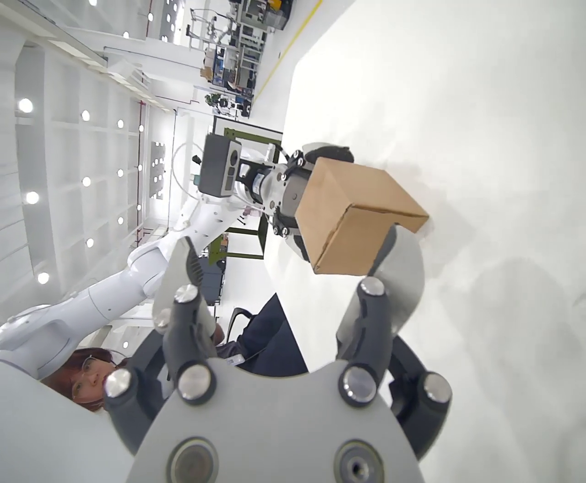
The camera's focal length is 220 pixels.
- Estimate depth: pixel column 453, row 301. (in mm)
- 154 millimeters.
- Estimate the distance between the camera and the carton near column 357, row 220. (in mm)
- 174 millimeters.
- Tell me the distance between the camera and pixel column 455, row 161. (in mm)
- 160 millimeters.
